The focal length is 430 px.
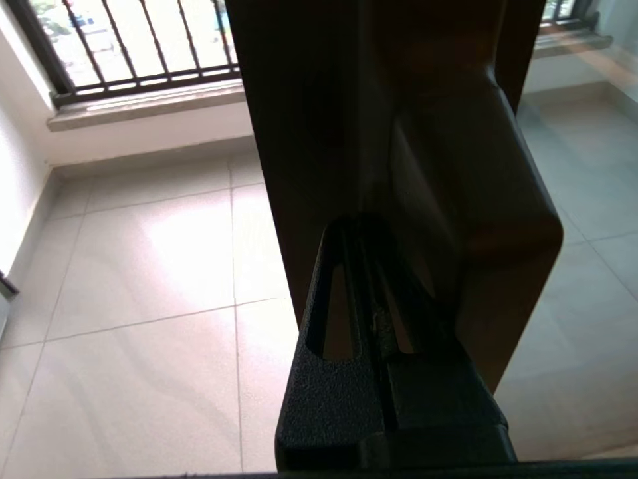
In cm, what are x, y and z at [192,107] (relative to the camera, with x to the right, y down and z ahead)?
(-51.8, -54.0, 175.1)

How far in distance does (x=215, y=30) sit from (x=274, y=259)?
98.4cm

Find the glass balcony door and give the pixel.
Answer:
(407, 134)

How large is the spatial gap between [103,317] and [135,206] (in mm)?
516

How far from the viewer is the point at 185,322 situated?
1.357 metres

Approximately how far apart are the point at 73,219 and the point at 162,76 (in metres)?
0.707

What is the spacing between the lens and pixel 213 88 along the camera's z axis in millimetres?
1765

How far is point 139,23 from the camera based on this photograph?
5.557 feet

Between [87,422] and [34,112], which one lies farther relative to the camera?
[34,112]

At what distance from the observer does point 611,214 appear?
1476mm

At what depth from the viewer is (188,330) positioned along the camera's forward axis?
1.341 metres

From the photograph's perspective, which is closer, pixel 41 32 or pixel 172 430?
pixel 172 430

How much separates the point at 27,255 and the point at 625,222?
2198mm

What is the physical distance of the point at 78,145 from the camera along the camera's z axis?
1823 millimetres

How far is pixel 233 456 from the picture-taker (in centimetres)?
107.6

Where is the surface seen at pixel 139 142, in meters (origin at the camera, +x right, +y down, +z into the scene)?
(-0.773, -0.419, 1.842)

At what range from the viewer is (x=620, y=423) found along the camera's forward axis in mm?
1079
